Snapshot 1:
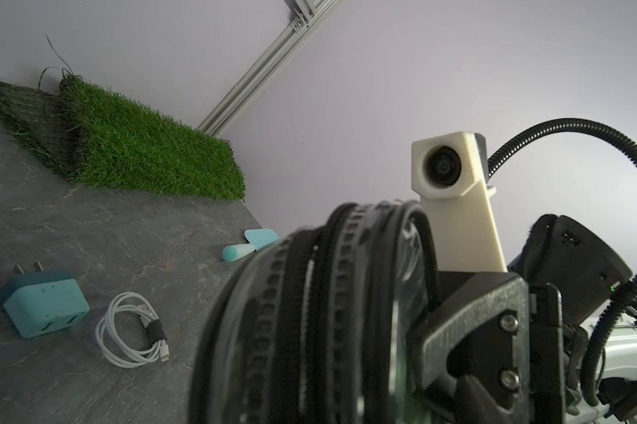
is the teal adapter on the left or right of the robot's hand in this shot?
left
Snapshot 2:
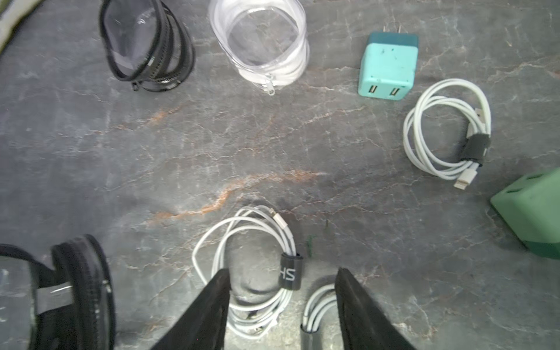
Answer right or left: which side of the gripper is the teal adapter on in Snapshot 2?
right
